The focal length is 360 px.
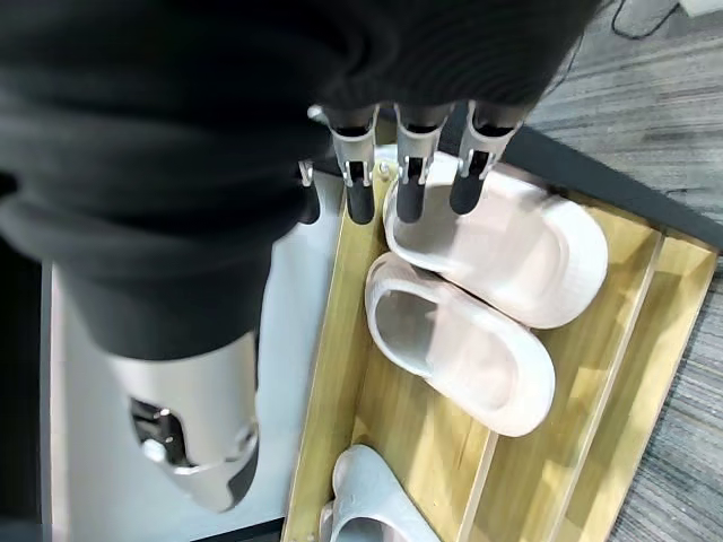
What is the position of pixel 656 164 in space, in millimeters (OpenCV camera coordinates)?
(462, -186, 520)

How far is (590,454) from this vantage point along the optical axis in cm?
52.5

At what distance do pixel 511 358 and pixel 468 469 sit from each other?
0.443ft

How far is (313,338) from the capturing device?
430 mm

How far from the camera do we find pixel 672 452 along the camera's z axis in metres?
0.48

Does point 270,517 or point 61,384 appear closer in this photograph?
point 61,384

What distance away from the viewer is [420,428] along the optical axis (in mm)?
376

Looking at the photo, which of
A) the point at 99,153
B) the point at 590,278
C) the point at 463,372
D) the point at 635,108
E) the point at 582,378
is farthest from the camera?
the point at 635,108

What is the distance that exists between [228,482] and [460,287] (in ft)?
0.85

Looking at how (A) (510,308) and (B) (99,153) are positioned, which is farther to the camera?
(A) (510,308)

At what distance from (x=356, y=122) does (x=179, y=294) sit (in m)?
0.09

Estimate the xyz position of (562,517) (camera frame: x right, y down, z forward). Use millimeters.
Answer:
(259, 273, 421)

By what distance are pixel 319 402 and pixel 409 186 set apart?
335 mm

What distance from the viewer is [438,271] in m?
0.30

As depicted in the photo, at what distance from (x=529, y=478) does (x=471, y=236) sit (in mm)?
334

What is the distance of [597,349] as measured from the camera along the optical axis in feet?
1.29

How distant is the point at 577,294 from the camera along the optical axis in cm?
21.7

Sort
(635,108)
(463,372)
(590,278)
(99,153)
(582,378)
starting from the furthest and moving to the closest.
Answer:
(635,108) → (582,378) → (463,372) → (590,278) → (99,153)

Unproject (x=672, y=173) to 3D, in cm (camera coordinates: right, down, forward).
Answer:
(47.0, -16.7, 50.2)

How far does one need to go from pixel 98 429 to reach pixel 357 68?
419 mm

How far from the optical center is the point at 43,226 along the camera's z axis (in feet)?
0.14

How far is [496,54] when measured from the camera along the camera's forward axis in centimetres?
6.0

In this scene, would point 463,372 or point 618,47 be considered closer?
point 463,372
